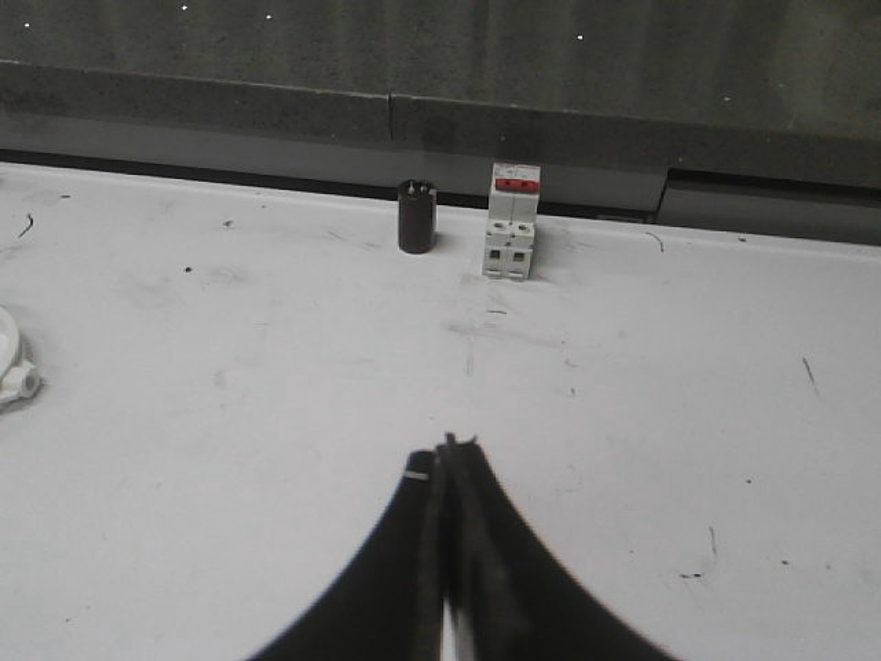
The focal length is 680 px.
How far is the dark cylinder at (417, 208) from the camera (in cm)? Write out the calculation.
Real size: about 5.6 cm
Endpoints: (417, 181), (417, 252)
Size in pixels = 252 - 181 = 71 px
Distance from the camera = focal length * real size / size in pixels = 680 * 5.6 / 71 = 53.6 cm
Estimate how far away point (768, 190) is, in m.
0.55
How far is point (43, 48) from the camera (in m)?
0.57
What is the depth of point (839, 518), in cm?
37.0
